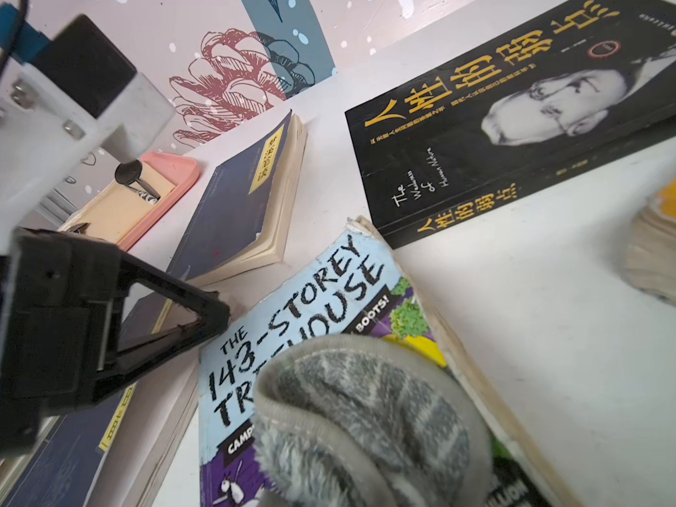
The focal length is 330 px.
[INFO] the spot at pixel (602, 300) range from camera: 11.6 cm
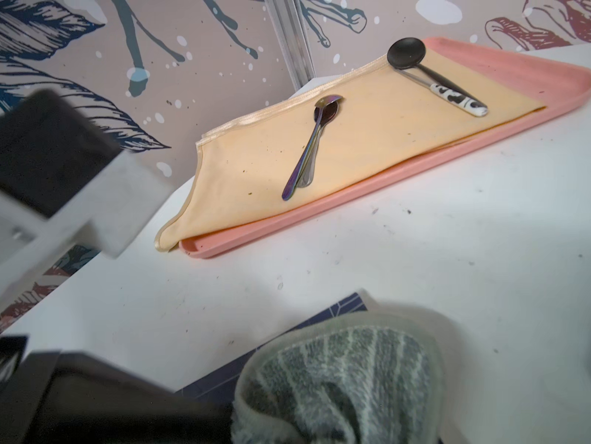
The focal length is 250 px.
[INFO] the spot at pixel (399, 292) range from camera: 14.2 cm
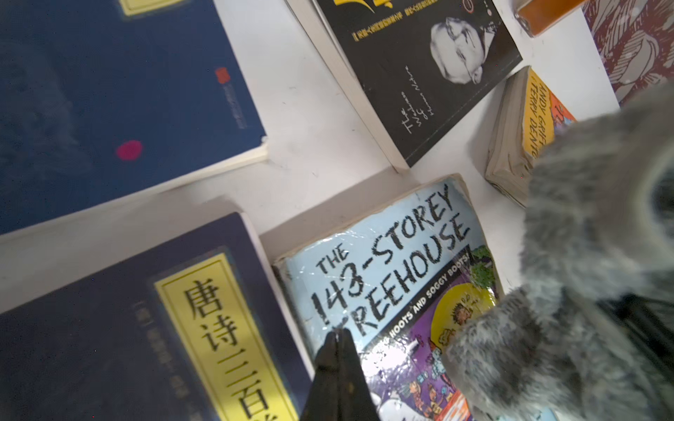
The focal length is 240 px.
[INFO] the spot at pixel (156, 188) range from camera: 11.5 cm
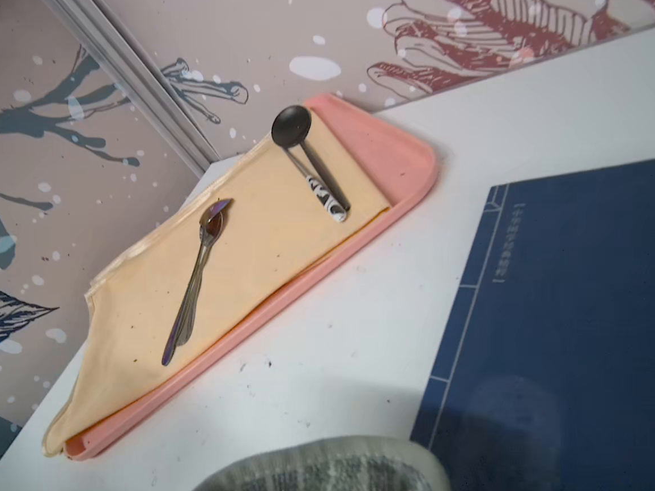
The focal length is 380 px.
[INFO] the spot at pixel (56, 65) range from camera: 48.1 cm
